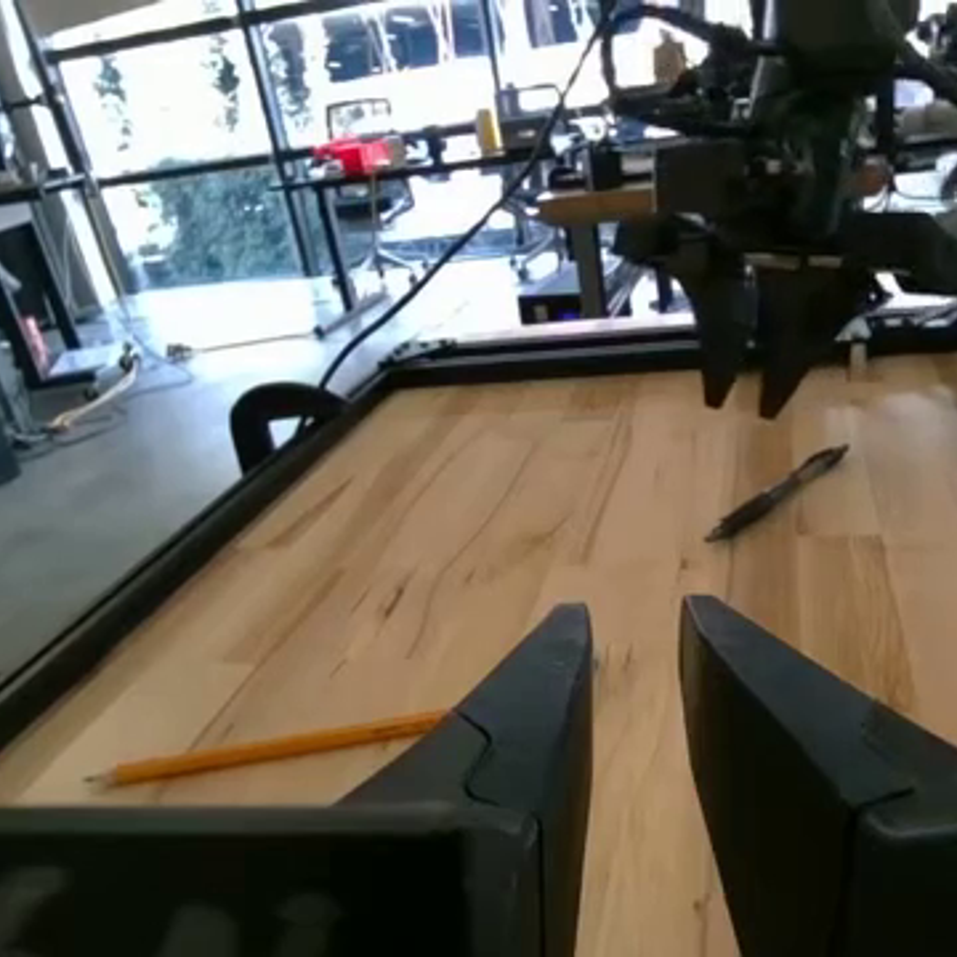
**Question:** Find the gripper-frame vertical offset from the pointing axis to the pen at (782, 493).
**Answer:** You'd move 12.0 cm down.

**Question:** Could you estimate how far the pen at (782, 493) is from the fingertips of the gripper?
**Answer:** I'd put it at 41.9 cm.

